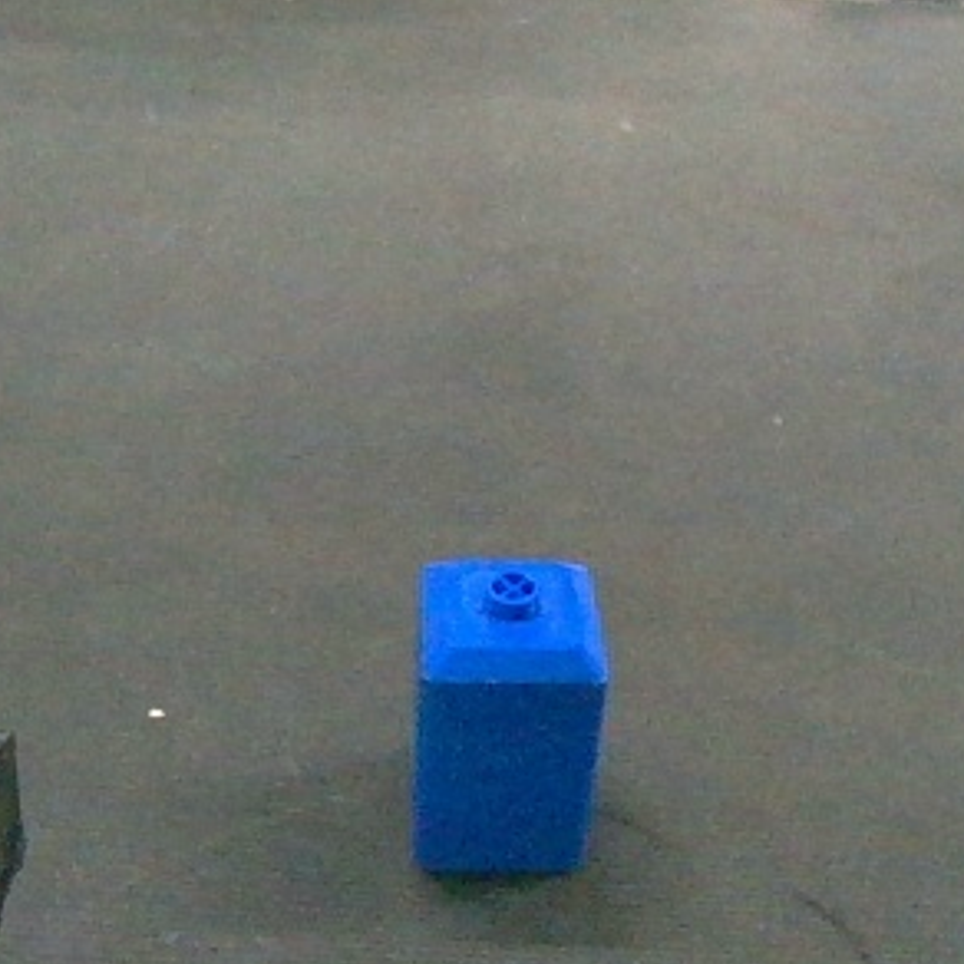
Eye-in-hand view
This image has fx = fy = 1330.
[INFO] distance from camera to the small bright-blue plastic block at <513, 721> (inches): 12.6
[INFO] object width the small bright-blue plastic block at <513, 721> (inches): 1.8
